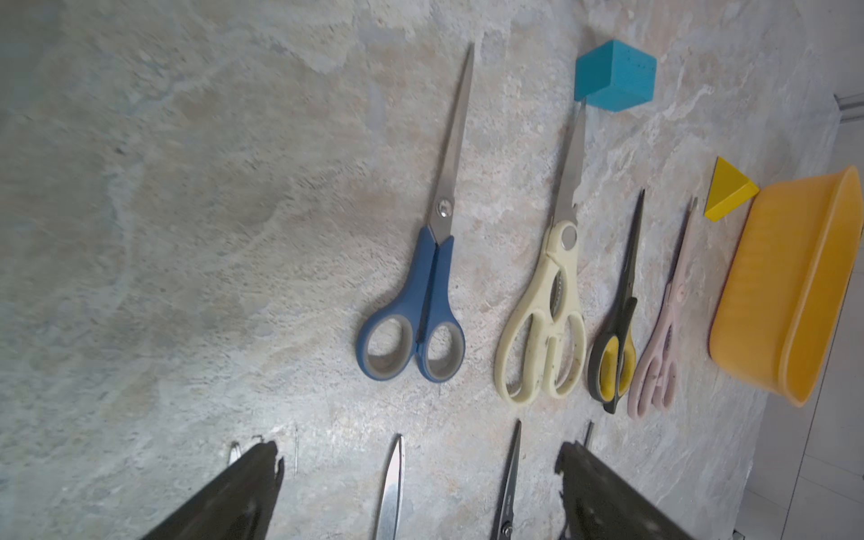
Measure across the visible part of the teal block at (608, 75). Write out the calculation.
Real span ≈ 5.3 cm
Endpoints: (576, 72), (654, 80)
Span in the image = √((654 - 576)² + (80 - 72)²) = 78 px
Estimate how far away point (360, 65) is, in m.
0.137
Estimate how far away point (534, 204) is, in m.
0.200
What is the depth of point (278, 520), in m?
0.148
